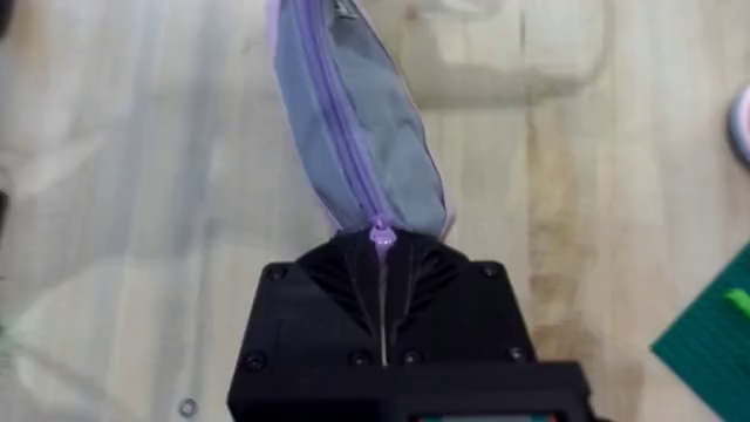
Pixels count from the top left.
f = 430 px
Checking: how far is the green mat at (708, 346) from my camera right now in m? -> 0.272
